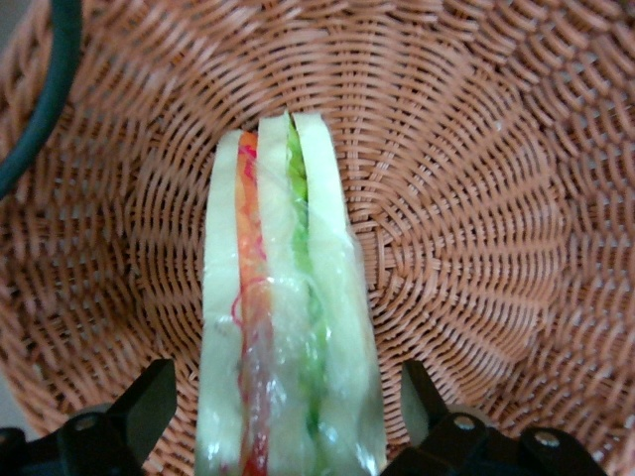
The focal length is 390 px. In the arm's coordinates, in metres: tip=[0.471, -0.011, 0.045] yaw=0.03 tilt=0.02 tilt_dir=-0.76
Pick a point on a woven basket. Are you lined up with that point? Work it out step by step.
Woven basket: at (479, 116)
Where the gripper would land: (291, 366)
Error right in the image ≈ 0.087 m
Error up in the image ≈ 0.105 m
Image right, in the arm's axes = (cos(yaw), sin(yaw)) = (cos(0.03), sin(0.03)) = (1.000, 0.030)
Image up, in the arm's axes = (-sin(yaw), cos(yaw)) = (-0.030, 1.000)
Move = error right * image right + error up * image up = 0.087 * (1.000, 0.030) + 0.105 * (-0.030, 1.000) = (0.084, 0.108) m
New position = tip + move = (0.471, -0.011) + (0.084, 0.108) = (0.555, 0.097) m
Length of the move = sqrt(0.084^2 + 0.108^2) = 0.137 m
Lined up (within 0.02 m)? 0.137 >= 0.02, so no
